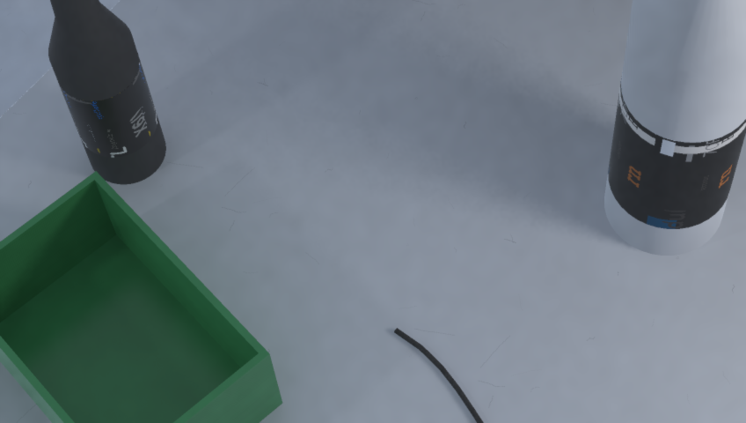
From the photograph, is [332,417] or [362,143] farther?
[362,143]

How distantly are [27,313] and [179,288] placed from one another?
0.399ft

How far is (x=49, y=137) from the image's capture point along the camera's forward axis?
124.5 centimetres

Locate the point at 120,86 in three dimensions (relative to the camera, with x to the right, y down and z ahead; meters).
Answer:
(-0.177, -0.087, 1.117)

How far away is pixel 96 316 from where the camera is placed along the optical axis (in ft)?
3.809

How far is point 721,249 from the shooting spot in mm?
1164

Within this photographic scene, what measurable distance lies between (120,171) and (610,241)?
37.0 cm

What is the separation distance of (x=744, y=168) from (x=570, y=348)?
7.90 inches

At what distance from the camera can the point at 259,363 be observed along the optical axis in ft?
3.441

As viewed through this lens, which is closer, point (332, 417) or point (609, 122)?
point (332, 417)

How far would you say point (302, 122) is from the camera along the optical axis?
1238 millimetres

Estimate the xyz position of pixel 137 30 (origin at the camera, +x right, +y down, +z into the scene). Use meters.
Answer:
(-0.191, -0.147, 1.291)

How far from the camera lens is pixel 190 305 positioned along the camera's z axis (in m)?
1.137

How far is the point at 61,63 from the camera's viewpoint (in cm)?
109.7

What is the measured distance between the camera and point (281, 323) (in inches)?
45.41

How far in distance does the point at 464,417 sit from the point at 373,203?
18.5cm

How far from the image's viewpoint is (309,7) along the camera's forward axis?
50.92 inches

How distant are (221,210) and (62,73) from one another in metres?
0.171

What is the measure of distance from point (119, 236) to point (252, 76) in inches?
6.83

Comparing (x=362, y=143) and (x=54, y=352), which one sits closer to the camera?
(x=54, y=352)

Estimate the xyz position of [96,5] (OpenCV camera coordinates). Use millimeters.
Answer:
(-186, -138, 1067)
